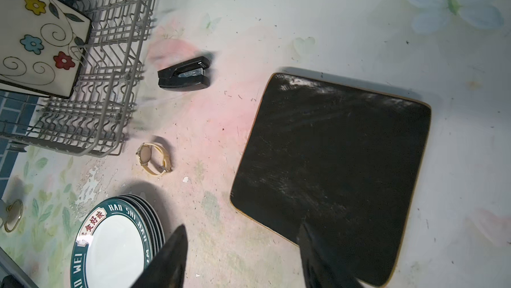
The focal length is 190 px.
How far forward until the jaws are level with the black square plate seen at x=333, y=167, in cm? Something like 13.7 cm.
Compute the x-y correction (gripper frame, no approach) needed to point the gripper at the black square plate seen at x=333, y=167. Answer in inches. It's 4.7 in right and 2.8 in down in the gripper's frame.
